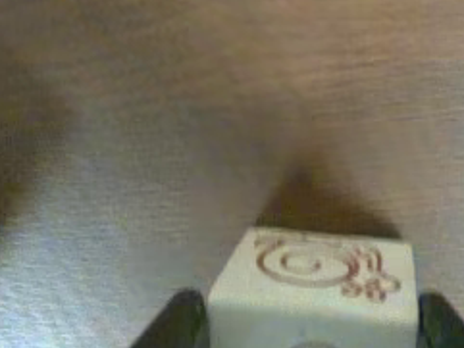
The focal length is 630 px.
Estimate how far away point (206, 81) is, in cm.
11.4
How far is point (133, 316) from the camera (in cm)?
12.3
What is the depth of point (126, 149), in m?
0.117
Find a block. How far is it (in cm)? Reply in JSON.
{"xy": [314, 297], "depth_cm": 8.4}
